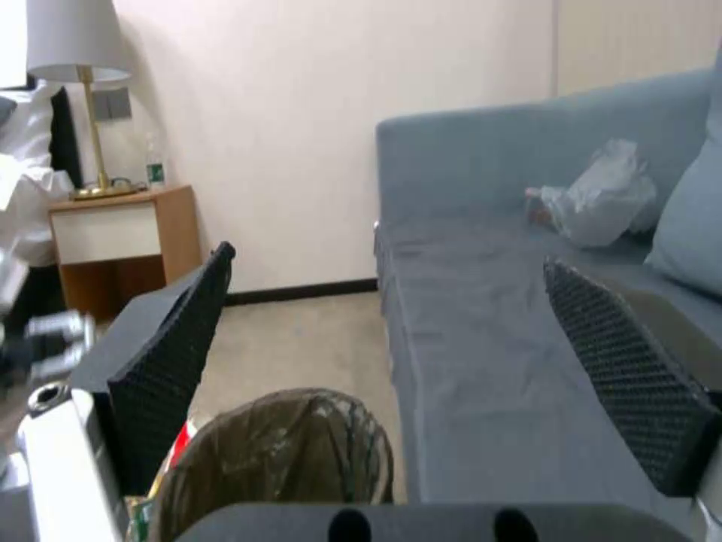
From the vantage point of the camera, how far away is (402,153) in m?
1.410

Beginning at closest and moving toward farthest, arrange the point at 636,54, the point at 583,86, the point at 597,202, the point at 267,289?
the point at 597,202
the point at 636,54
the point at 583,86
the point at 267,289

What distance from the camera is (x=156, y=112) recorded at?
1476mm

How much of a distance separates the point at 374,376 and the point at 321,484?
0.584 meters

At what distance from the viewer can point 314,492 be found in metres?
0.511

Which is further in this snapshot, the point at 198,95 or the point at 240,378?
the point at 198,95

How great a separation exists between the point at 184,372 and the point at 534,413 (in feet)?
1.199

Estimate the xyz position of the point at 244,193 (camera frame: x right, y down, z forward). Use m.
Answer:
(-0.507, -0.248, 1.563)

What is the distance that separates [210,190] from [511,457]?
4.935 ft

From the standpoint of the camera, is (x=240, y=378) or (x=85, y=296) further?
(x=85, y=296)

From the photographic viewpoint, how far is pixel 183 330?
9.1 centimetres

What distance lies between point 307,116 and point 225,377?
844 millimetres

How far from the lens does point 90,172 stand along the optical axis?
151.5 centimetres

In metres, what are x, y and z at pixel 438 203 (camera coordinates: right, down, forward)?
(0.298, -0.195, 1.425)

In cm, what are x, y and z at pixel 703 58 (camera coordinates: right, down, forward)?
(80.2, -37.4, 85.0)

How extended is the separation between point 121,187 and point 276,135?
60.5 centimetres

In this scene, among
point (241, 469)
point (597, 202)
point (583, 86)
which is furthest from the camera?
point (583, 86)

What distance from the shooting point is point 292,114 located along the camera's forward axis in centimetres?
150.7

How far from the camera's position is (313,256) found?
5.394 feet

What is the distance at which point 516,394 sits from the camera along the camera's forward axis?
15.63 inches

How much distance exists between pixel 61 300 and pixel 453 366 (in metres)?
1.575

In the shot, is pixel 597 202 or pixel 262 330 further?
pixel 262 330

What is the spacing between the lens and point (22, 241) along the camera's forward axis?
113.2cm
